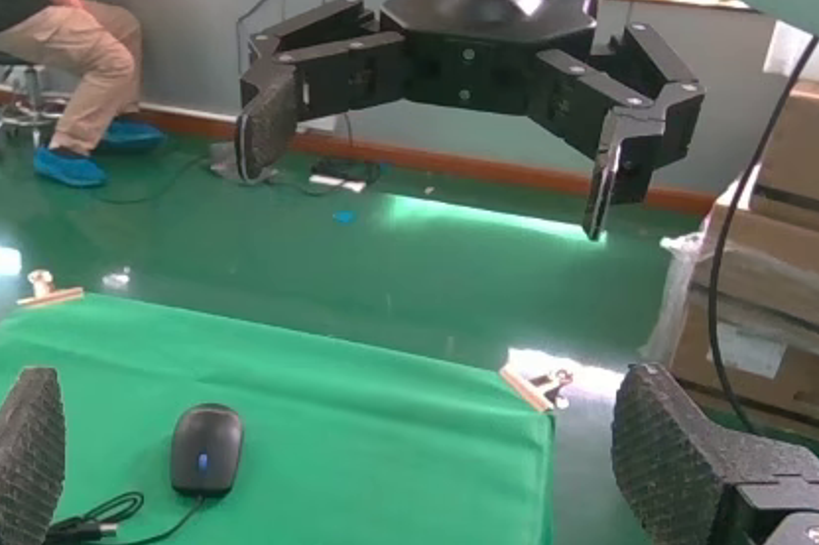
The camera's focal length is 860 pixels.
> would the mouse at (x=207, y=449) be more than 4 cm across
yes
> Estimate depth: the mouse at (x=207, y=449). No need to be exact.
73 cm.
